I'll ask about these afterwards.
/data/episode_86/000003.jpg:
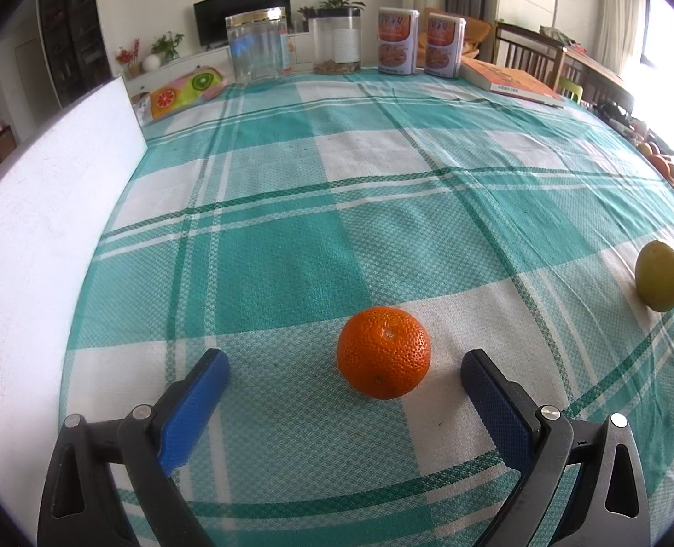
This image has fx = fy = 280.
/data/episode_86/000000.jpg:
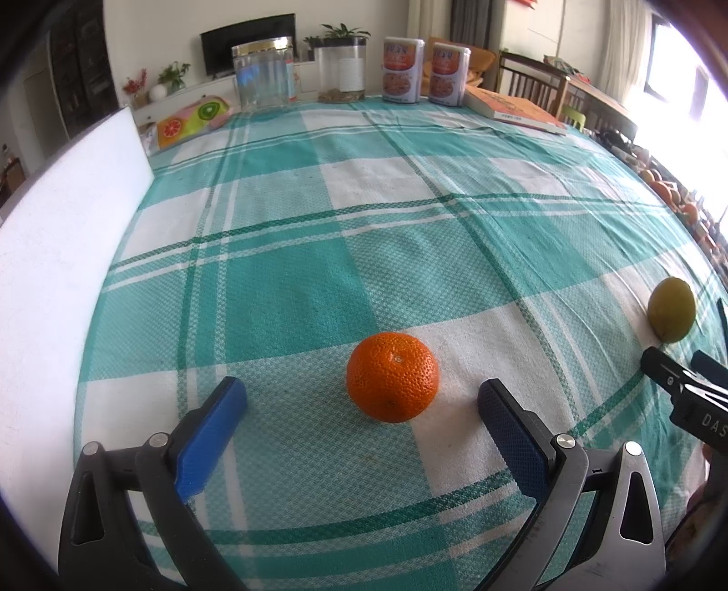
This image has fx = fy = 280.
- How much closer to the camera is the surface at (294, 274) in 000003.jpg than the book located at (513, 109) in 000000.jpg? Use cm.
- 22.1 centimetres.
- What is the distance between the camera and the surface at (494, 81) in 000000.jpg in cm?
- 156.9 centimetres.
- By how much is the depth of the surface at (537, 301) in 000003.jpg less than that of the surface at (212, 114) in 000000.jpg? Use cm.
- 17.2 centimetres.
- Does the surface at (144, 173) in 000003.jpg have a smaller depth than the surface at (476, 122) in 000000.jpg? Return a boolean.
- True
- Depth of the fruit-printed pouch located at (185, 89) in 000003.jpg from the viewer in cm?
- 30.2 centimetres.
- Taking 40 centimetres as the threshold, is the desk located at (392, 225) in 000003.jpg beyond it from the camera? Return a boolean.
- False
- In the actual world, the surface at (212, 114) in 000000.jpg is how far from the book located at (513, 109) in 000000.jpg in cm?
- 49.7 centimetres.
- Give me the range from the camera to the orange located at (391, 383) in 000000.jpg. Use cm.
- 8.8 centimetres.
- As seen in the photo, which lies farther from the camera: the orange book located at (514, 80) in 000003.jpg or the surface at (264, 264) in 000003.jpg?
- The orange book located at (514, 80) in 000003.jpg.
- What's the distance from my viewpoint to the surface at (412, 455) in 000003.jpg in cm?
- 8.8 centimetres.
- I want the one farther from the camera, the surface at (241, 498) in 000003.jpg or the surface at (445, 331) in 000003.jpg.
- The surface at (445, 331) in 000003.jpg.
